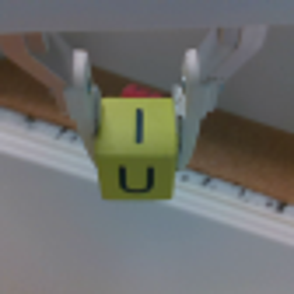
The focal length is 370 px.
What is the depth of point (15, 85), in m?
0.438
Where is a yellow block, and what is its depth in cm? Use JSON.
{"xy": [134, 148], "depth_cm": 16.9}
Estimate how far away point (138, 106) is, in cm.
18.0
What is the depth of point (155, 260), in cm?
25.3
